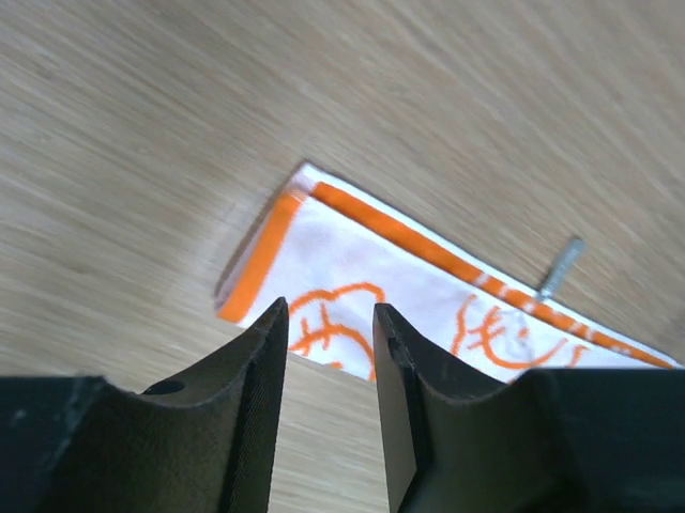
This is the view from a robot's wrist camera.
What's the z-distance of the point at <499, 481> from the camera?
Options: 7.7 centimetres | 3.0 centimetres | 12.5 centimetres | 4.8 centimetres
4.8 centimetres

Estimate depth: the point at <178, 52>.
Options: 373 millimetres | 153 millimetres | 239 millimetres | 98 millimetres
239 millimetres

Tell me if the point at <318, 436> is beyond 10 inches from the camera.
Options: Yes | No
Yes

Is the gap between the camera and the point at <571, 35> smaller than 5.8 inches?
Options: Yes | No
No

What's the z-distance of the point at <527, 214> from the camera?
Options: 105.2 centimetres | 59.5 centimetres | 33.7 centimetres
33.7 centimetres

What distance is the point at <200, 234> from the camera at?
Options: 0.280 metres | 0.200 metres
0.280 metres

